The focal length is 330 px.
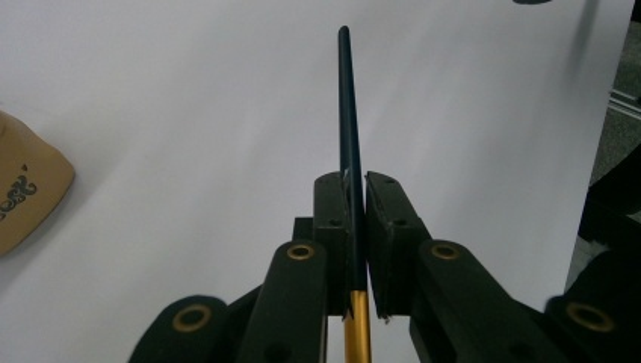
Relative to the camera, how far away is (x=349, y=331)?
0.264 ft

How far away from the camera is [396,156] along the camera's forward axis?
23.1 cm

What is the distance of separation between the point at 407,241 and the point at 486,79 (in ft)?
0.78

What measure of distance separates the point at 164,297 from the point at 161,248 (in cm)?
2.9

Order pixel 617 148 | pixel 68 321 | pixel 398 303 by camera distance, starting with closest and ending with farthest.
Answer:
pixel 398 303 → pixel 68 321 → pixel 617 148

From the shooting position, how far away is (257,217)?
0.695 ft

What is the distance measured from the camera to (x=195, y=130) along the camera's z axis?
23.6 centimetres

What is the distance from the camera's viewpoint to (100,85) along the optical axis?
0.25 meters

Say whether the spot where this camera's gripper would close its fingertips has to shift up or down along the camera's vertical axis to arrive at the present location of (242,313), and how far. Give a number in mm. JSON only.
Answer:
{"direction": "down", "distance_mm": 18}

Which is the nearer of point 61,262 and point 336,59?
point 61,262

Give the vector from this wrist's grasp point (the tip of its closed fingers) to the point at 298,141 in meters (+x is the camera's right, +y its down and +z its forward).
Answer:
(-0.025, -0.036, 0.120)

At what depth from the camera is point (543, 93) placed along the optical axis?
0.26 m

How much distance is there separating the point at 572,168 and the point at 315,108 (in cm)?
18.9

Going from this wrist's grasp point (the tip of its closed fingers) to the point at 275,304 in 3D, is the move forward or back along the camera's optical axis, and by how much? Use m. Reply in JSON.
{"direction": "back", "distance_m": 0.057}

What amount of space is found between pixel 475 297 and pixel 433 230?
16.2cm

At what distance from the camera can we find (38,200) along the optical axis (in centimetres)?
19.2

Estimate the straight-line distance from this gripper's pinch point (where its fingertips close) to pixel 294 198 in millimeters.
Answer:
107

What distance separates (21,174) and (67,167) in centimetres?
3.3

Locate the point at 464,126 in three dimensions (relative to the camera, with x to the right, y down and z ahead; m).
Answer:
(0.107, -0.041, 0.242)

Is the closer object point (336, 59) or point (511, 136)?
point (511, 136)

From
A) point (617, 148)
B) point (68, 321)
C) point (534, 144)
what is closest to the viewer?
point (68, 321)

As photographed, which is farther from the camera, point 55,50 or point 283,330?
point 55,50

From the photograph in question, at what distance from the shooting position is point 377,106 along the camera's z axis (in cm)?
24.7

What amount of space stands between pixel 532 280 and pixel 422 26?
21.4 centimetres

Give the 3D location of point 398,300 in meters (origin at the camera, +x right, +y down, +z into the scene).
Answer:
(0.018, 0.028, 0.077)

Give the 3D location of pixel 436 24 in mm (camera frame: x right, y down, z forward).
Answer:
(99, -135, 282)

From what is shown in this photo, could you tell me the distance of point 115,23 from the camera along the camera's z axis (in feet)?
0.90
